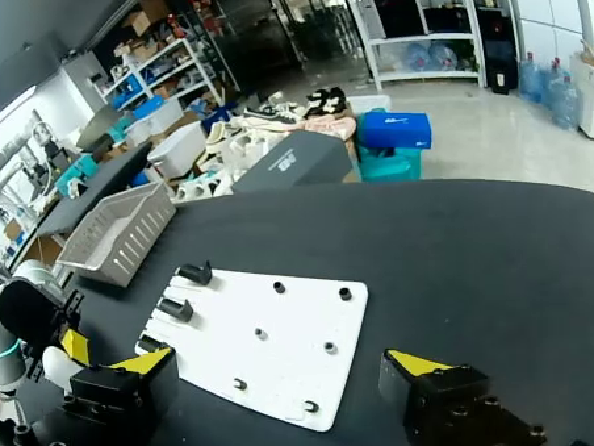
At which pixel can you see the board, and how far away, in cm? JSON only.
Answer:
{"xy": [288, 355], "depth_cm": 25.5}

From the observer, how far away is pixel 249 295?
1.078ft

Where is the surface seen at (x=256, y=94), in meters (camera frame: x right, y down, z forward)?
(-0.580, -1.983, 3.888)

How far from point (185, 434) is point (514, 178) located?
185.9 cm

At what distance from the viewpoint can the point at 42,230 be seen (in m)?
1.398

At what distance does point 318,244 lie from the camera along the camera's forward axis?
36.3 cm

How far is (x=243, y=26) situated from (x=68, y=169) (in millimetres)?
3513

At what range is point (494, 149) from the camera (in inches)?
59.30

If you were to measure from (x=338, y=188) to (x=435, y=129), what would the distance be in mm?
1880

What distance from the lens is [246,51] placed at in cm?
373.5

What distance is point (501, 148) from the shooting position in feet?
4.905

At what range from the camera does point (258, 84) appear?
13.420 feet

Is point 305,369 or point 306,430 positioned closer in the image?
point 306,430

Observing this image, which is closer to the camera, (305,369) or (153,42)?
(305,369)

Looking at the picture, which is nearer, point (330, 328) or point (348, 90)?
point (330, 328)

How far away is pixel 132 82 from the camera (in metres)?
3.395

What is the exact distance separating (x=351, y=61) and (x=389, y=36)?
4.464ft

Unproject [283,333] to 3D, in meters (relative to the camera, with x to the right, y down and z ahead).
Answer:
(-0.014, 0.116, 0.276)
